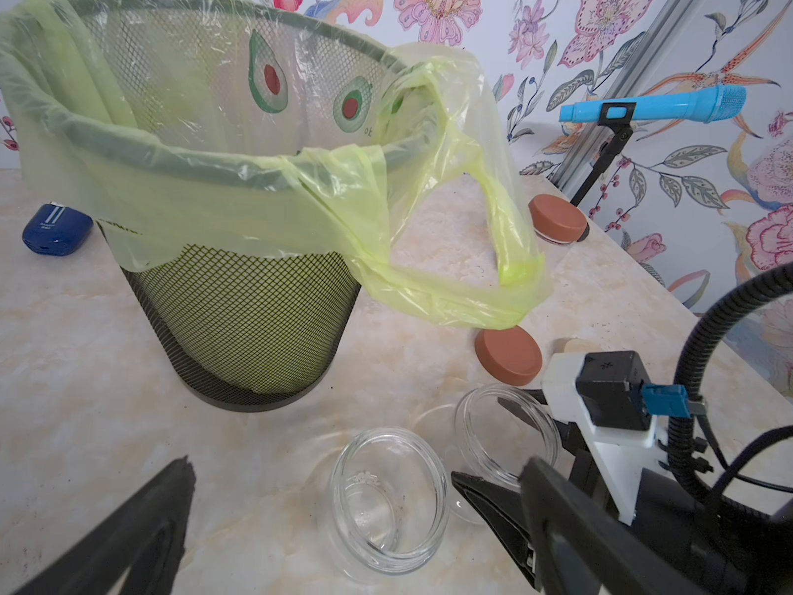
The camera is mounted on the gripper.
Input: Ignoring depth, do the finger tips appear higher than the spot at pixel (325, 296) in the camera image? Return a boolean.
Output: False.
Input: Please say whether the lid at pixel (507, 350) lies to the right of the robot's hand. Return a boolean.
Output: True
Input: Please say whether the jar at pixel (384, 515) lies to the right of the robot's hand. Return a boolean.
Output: True
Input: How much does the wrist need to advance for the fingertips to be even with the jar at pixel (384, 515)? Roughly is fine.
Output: Still 12 centimeters.
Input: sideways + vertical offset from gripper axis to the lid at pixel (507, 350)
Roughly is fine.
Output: The gripper should go 19 centimeters to the right and 17 centimeters down.
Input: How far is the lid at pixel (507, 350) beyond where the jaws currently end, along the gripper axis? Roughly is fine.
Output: 29 centimeters ahead.
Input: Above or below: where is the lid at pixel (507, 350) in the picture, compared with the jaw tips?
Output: The lid at pixel (507, 350) appears above the jaw tips in the picture.
